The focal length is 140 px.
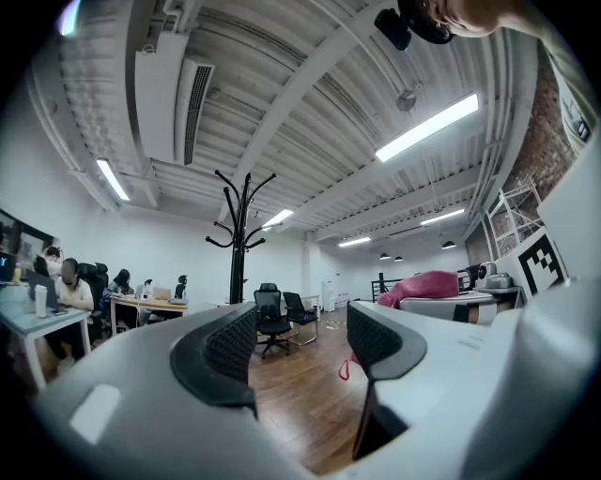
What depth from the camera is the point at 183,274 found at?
2.560 m

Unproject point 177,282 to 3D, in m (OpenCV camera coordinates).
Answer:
(-2.727, 1.020, 2.443)

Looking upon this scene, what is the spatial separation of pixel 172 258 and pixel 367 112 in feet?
14.142

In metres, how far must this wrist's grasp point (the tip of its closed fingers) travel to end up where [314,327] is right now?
3.506

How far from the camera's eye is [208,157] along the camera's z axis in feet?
5.973

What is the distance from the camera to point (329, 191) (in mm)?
2736

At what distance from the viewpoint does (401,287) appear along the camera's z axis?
14.3 cm

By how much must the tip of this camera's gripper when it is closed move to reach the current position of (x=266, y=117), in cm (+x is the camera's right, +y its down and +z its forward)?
(-37.9, -127.0, 106.9)

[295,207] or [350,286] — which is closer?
[295,207]

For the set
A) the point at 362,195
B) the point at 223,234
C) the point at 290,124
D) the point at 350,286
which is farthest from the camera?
the point at 350,286

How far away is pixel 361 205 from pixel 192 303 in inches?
180.96

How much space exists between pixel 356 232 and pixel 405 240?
1.975 m

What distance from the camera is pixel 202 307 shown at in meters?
2.603

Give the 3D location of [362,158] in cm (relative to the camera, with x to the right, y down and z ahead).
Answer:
(92.9, -121.5, 196.7)

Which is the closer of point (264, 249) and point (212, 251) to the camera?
point (212, 251)

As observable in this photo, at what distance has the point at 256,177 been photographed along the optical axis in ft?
7.828

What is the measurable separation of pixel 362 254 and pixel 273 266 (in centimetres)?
411.7

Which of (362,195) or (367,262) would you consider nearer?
(362,195)

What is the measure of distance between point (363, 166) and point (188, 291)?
14.073 feet

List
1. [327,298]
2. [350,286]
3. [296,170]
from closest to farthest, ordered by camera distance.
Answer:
1. [296,170]
2. [327,298]
3. [350,286]

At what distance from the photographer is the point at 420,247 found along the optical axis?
14.228 feet

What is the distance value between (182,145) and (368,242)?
6.114 metres

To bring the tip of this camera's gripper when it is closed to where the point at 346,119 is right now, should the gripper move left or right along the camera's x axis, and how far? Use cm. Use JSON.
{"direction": "right", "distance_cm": 51.1}

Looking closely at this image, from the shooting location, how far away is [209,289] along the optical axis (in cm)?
281.7

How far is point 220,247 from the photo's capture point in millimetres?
3190

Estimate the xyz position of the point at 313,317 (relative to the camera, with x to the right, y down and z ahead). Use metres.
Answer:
(0.198, 1.515, 2.430)

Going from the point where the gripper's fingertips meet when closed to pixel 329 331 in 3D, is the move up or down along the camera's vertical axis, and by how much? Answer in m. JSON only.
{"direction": "down", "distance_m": 2.015}
